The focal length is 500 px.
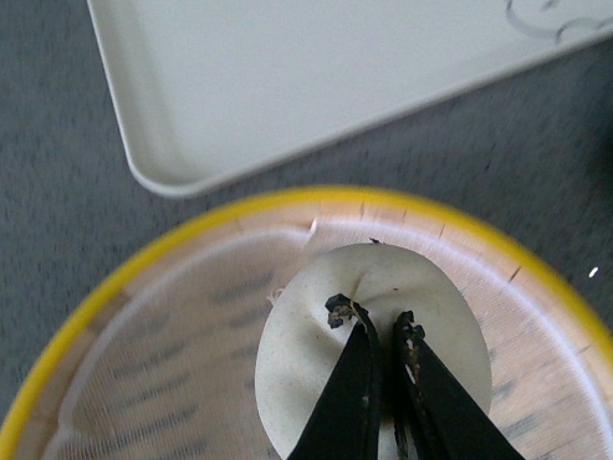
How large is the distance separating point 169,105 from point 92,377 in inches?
7.14

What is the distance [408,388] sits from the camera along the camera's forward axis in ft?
0.254

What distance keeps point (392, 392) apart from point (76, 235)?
244 mm

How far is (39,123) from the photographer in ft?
1.068

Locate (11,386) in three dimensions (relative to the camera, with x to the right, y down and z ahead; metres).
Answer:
(-0.144, 0.076, 0.247)

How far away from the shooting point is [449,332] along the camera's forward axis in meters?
0.103

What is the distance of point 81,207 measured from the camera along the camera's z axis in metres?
0.290

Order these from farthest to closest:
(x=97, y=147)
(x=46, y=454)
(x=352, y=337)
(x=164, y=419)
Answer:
(x=97, y=147) > (x=164, y=419) > (x=46, y=454) > (x=352, y=337)

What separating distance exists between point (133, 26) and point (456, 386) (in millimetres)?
360

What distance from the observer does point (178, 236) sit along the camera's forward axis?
19.8cm

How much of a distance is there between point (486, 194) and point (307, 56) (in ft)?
0.478

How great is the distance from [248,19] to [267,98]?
0.079 m

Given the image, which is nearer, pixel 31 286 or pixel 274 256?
pixel 274 256

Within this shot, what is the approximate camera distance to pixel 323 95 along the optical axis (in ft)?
0.990

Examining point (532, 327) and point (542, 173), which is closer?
point (532, 327)

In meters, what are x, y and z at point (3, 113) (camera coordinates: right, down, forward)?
(-0.198, -0.076, 0.334)

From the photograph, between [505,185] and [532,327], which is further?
[505,185]

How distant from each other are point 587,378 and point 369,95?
195mm

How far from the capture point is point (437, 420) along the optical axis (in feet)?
0.227

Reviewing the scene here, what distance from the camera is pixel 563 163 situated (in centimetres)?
26.3

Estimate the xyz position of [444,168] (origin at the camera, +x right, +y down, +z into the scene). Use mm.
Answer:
(76, -34, 269)

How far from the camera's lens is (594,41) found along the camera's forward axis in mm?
297

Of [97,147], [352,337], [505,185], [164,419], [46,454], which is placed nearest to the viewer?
[352,337]
